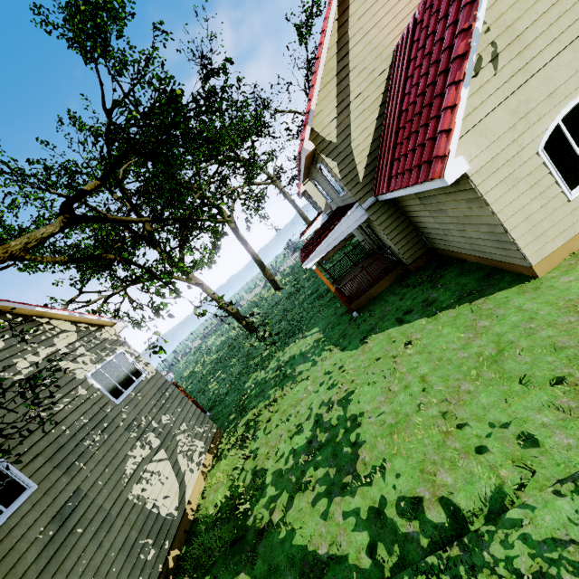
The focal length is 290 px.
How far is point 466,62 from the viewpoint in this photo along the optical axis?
5.33 metres

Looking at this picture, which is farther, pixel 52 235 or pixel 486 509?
pixel 486 509

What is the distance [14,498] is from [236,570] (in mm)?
5035

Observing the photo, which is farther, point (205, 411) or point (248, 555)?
point (205, 411)

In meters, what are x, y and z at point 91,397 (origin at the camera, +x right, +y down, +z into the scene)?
(-6.17, 3.38, 9.04)

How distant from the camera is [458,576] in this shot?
361 cm

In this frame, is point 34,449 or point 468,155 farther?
point 34,449

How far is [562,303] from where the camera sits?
5.55m

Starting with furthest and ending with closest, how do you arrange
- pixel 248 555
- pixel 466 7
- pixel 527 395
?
pixel 248 555 → pixel 466 7 → pixel 527 395

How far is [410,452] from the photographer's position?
5453mm

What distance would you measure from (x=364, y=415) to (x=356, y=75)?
10901 mm

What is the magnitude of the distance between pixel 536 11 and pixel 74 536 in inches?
565

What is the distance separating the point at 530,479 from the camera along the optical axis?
388cm

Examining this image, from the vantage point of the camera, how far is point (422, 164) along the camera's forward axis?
6.63m

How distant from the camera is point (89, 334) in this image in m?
10.5

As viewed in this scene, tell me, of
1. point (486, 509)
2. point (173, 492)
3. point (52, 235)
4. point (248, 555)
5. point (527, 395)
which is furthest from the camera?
point (173, 492)

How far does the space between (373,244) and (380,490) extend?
12.2m

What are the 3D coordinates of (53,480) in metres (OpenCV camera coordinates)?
(-5.64, 4.58, 6.93)

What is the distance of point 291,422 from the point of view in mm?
9289

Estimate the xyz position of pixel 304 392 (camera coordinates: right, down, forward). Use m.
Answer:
(0.53, 3.63, 10.23)

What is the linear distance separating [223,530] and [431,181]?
980 centimetres

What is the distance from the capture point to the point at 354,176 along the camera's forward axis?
10.8m

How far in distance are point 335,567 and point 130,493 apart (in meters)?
6.24
